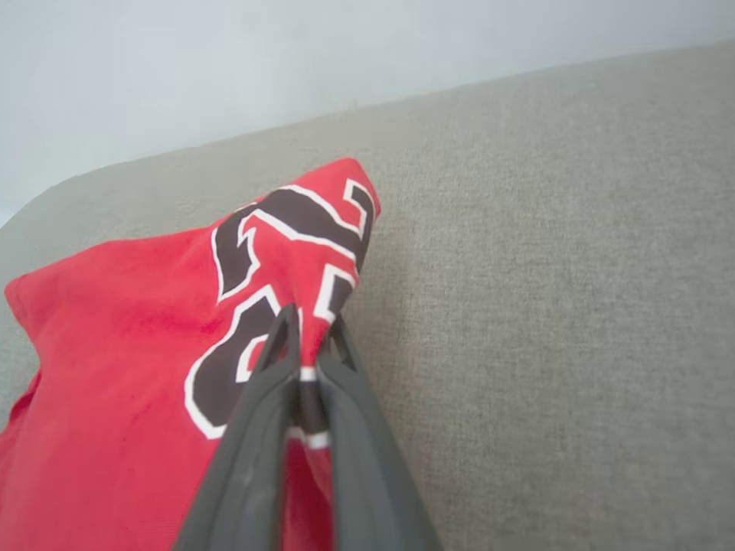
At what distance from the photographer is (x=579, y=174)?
17.8 centimetres

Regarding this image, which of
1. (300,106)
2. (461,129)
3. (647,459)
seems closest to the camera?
(647,459)

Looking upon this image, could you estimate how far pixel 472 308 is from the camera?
149 millimetres

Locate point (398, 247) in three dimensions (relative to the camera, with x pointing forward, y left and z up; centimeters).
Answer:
(17.6, -1.4, 1.3)

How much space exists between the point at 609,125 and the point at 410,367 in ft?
0.514

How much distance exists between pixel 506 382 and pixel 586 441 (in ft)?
0.087

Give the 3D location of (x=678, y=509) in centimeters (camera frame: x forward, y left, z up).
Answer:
(10.2, -8.0, -6.0)

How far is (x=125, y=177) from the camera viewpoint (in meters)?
0.314

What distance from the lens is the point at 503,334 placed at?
0.140 m

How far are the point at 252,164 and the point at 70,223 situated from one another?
177 mm

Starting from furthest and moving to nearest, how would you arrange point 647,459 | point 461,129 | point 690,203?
point 461,129, point 690,203, point 647,459

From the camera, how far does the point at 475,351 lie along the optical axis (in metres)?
0.139

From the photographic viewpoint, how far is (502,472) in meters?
0.115

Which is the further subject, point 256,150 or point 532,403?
point 256,150

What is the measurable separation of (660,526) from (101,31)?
0.627m

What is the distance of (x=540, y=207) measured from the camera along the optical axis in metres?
0.171

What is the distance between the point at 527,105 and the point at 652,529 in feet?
0.659

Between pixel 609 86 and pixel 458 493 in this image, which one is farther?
pixel 609 86

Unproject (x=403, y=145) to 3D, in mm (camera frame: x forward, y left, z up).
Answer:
(225, -21, 77)

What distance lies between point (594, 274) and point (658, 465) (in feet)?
0.212

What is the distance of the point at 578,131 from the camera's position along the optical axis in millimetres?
197

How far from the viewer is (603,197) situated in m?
0.167

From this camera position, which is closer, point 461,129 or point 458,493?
point 458,493
